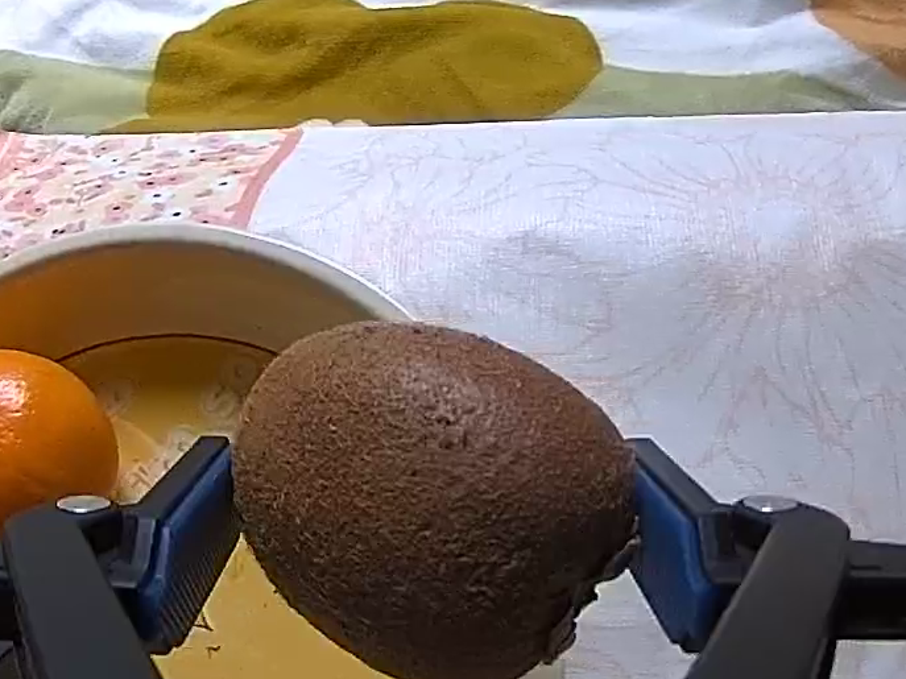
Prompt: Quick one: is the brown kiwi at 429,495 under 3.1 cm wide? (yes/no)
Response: no

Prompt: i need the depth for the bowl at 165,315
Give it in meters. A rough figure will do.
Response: approximately 0.24 m

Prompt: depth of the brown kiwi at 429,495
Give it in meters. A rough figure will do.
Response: approximately 0.11 m

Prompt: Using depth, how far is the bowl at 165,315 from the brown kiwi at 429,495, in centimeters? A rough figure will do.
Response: approximately 15 cm

